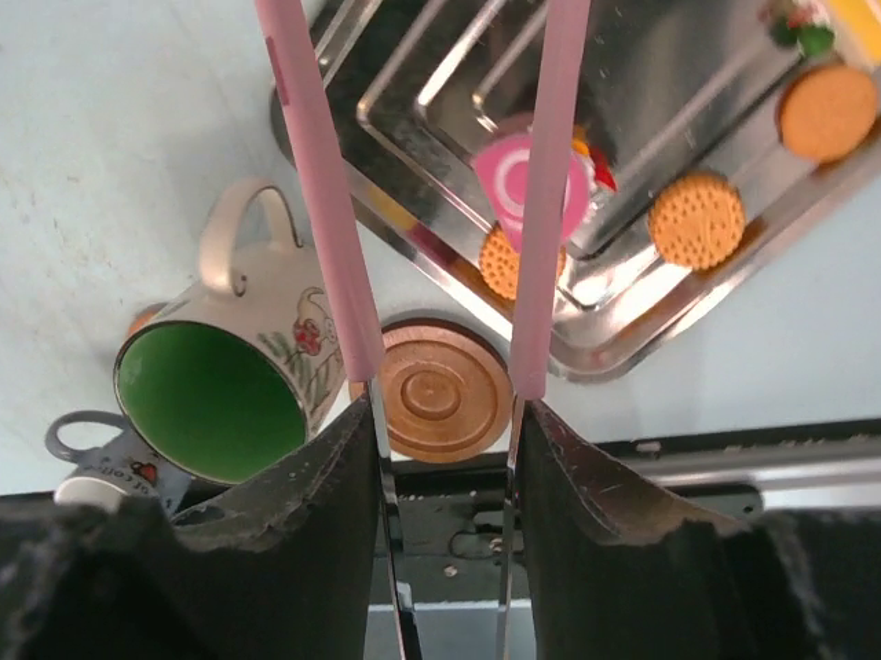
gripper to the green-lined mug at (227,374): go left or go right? Easy: left.
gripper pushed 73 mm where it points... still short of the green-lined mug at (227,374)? Yep.
